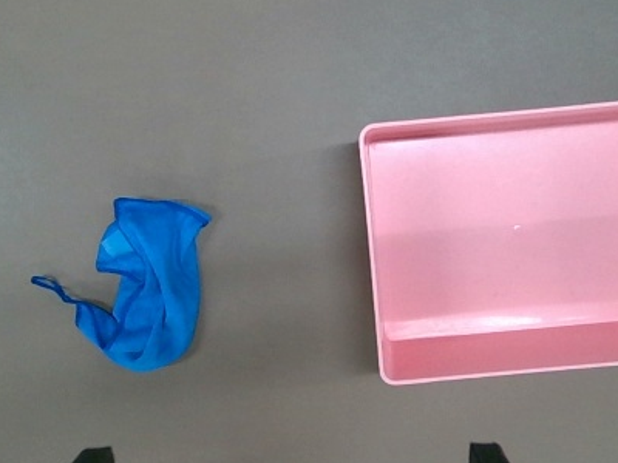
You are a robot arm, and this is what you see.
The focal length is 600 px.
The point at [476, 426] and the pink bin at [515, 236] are 22 cm apart.
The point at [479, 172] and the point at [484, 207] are 4 cm apart.
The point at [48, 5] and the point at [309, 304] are 42 cm apart.
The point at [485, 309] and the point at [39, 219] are 49 cm apart.
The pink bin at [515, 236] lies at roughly 63 cm from the camera.
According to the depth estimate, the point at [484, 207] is 62 cm from the camera.
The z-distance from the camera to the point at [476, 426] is 65 cm.
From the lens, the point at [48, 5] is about 63 cm away.
